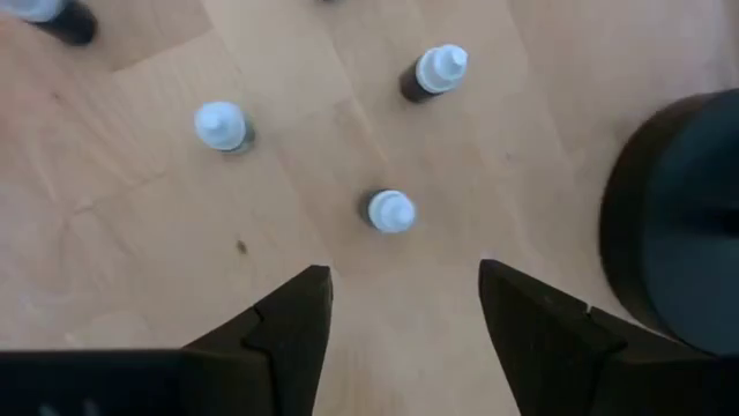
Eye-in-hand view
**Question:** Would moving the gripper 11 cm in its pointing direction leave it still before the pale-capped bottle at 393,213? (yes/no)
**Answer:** no

